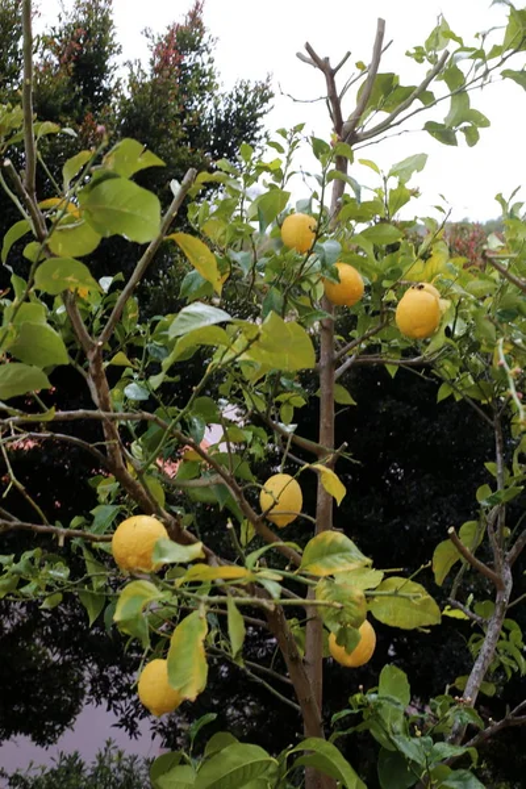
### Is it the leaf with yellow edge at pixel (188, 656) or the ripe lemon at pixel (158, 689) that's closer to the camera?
leaf with yellow edge

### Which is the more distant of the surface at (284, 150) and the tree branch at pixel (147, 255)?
surface at (284, 150)

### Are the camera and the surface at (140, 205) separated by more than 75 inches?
no

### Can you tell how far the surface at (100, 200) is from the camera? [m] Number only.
1.455

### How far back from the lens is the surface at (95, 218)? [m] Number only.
1.467

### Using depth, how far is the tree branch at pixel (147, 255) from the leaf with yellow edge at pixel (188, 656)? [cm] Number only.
51.2

